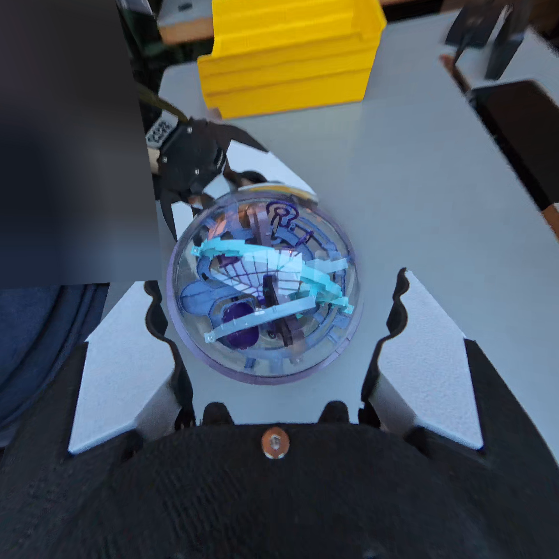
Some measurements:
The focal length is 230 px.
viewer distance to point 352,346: 0.261 m
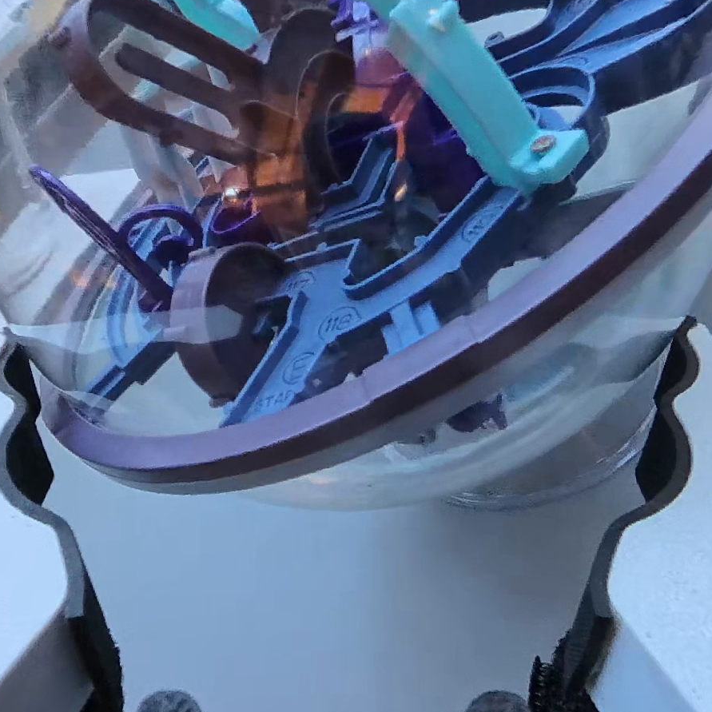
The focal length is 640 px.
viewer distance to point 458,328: 0.080 m
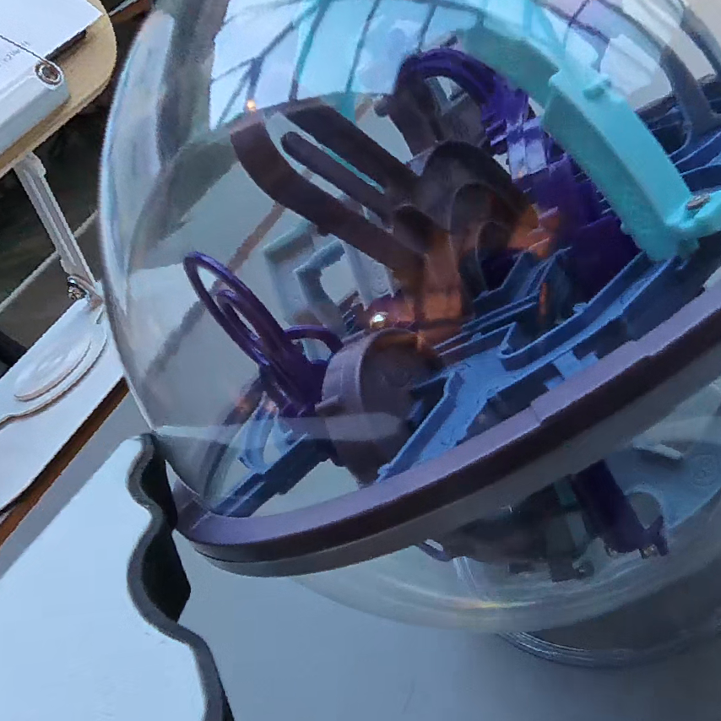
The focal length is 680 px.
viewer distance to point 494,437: 0.082 m
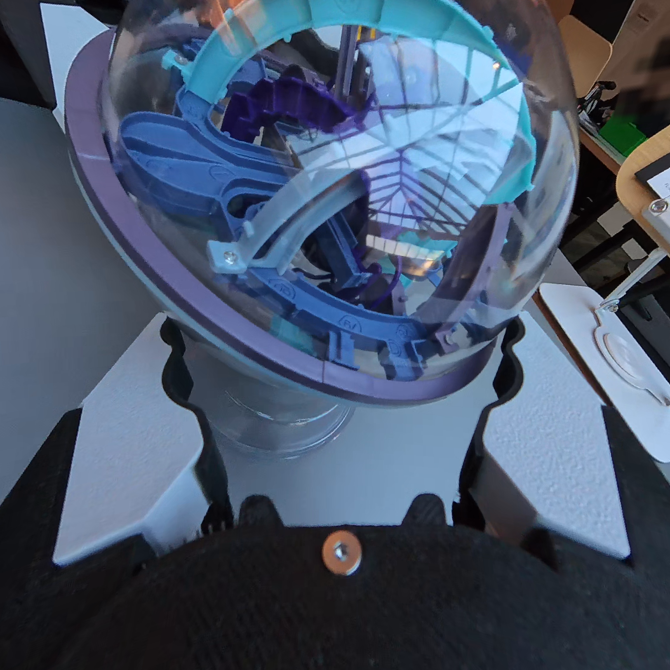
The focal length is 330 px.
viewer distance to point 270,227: 0.086 m
